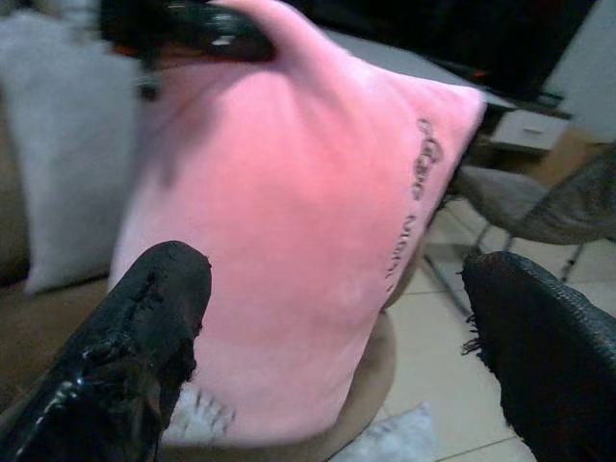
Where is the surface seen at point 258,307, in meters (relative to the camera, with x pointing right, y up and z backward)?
(-0.043, -0.067, -0.332)

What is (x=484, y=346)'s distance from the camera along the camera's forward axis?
90mm

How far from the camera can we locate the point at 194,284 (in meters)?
0.091

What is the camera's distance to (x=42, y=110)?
0.504 m

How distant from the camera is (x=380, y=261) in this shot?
35.4cm

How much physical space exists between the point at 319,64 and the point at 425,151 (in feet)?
0.398

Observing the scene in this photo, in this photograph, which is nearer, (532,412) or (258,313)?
(532,412)

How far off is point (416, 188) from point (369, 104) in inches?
3.39

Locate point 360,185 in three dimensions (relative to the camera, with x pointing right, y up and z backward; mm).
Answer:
(41, 34, -314)

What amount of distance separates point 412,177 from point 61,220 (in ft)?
1.603

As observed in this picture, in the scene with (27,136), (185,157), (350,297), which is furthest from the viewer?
(27,136)

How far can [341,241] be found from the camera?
32.7 cm

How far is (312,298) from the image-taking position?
34.2 cm

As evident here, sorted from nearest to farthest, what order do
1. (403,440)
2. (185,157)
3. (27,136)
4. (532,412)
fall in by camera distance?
(532,412)
(185,157)
(27,136)
(403,440)

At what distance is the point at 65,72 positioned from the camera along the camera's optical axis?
1.669ft

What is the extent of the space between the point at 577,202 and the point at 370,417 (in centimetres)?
103.8

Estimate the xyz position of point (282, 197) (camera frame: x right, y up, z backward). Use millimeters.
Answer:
(-20, 23, -300)

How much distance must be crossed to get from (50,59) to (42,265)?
0.930 ft

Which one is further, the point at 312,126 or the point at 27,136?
the point at 27,136

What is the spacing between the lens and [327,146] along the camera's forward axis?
298 mm

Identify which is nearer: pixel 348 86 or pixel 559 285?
pixel 559 285

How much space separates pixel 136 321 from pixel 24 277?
0.659 meters

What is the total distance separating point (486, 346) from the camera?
0.089 m
